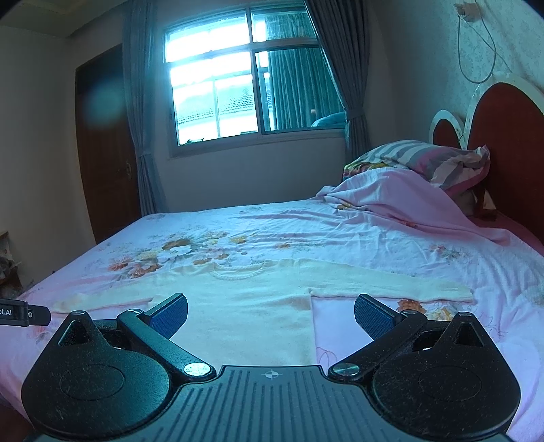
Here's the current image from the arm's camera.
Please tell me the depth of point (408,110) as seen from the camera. Around 1.631 meters.
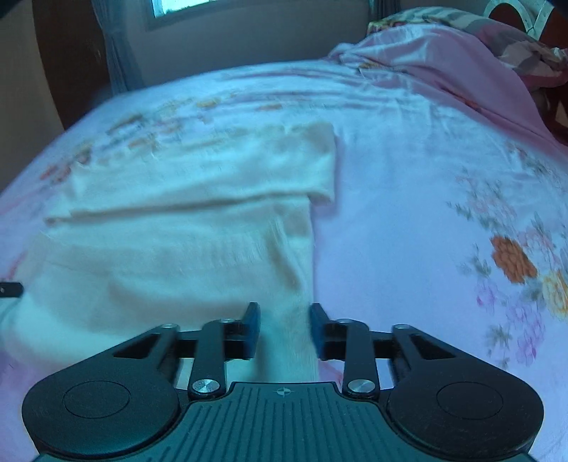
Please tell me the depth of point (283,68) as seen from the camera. Around 0.792 meters.
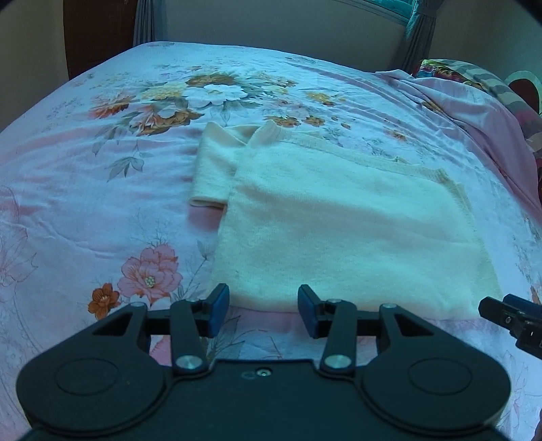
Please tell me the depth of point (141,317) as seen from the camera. Around 0.082 meters.
